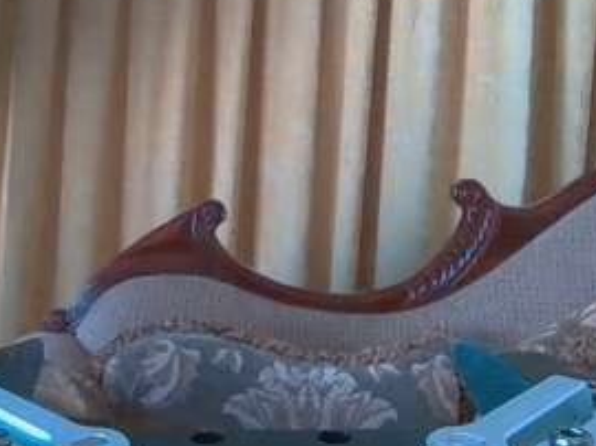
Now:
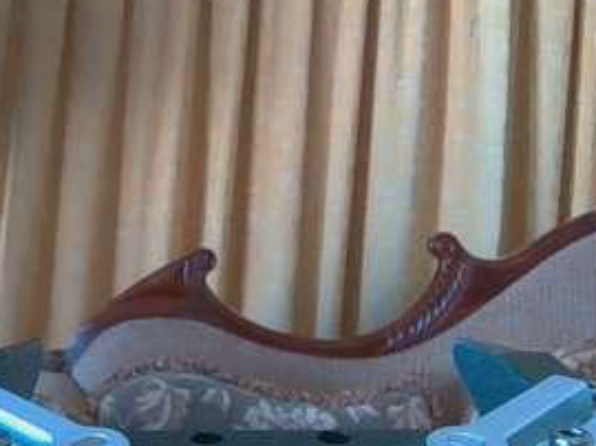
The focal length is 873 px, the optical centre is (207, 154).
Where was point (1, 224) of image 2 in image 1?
[1, 178]
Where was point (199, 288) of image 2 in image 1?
[208, 242]
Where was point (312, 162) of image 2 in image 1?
[326, 107]
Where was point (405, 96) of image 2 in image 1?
[423, 35]
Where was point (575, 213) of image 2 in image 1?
out of view
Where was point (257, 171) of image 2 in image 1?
[268, 117]
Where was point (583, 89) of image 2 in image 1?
out of view
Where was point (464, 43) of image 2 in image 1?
out of view
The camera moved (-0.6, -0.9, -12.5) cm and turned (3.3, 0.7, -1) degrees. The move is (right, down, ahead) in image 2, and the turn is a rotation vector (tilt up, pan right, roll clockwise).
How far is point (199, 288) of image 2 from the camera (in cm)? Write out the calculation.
Same point in image 1: (208, 242)
Lens distortion: small
Corrected for the turn = (208, 242) rotated by (-3.3, -0.7, 1) degrees = (195, 293)
Shift in y = 293 - 288 = 5 px, too small to triangulate
Estimated depth ≈ 202.3 cm
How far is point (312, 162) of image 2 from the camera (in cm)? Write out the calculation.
Same point in image 1: (326, 107)
Lens distortion: small
Corrected for the turn = (326, 107) rotated by (-3.3, -0.7, 1) degrees = (315, 159)
Shift in x = 315 - 312 = 3 px, too small to triangulate
Estimated depth ≈ 255.5 cm
